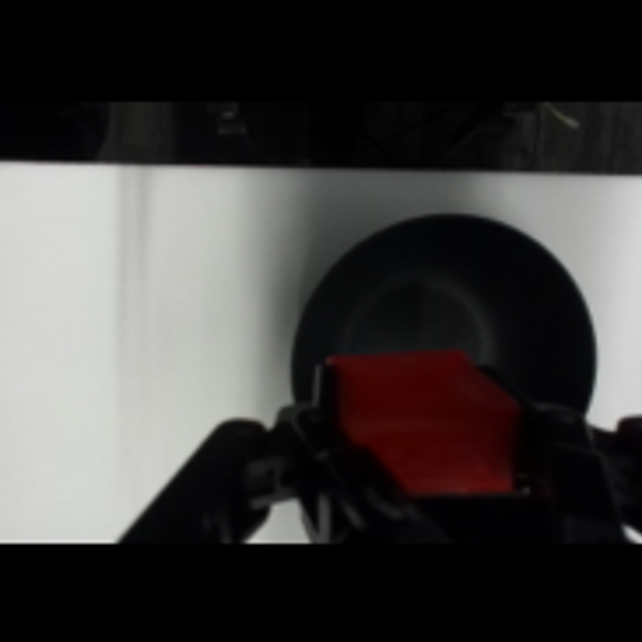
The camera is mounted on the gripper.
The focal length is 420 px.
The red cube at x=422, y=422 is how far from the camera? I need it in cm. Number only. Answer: 12
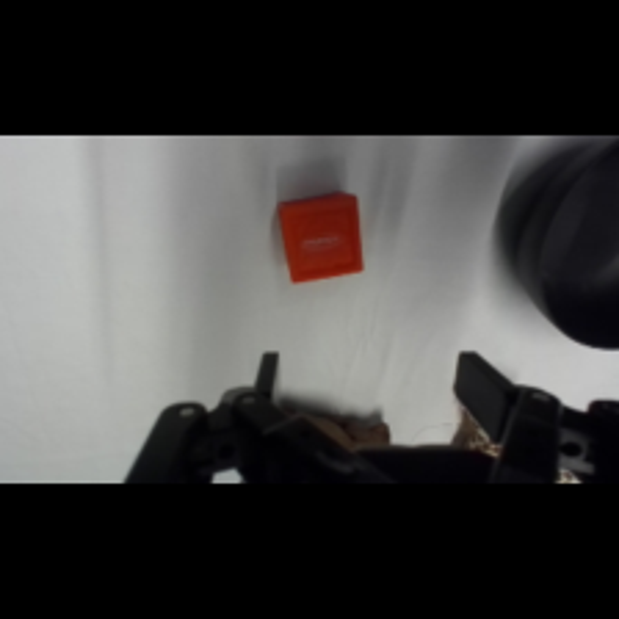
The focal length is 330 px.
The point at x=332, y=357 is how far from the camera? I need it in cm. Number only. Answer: 33
